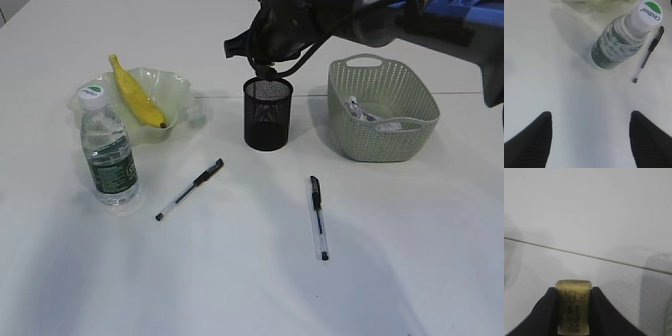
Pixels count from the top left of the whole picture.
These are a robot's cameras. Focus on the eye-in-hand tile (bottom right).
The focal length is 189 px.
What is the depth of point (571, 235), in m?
0.346
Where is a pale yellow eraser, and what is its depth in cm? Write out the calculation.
Location: (573, 308)
Opposite edges: (573, 279), (573, 335)
Span in pixels = 335 - 279 = 56 px
Actual span ≈ 3.4 cm
Distance from the camera = focal length × actual span / span in pixels = 189 × 3.4 / 56 = 11.5 cm
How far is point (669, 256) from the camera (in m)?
0.338
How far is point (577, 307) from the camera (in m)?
0.113
